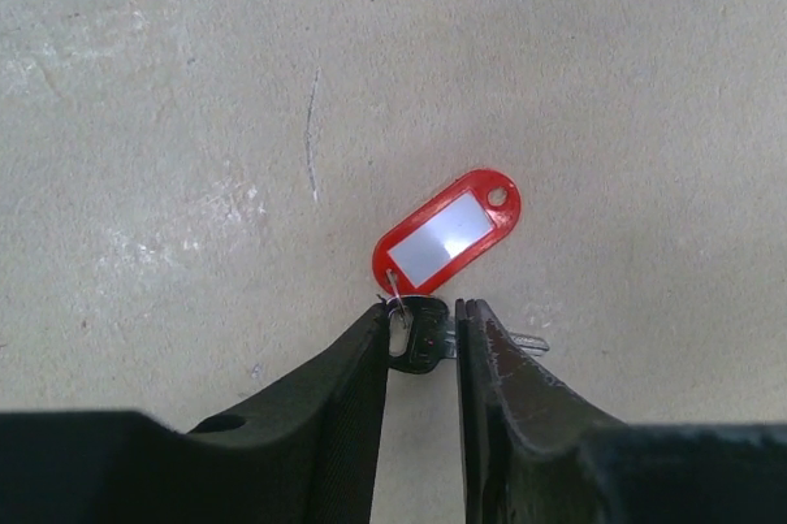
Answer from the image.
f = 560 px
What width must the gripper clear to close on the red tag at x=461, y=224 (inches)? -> About 0.9 in.
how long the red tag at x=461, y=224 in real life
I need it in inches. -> About 2.0 in.
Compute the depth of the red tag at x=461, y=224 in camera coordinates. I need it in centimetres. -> About 16.5 cm.
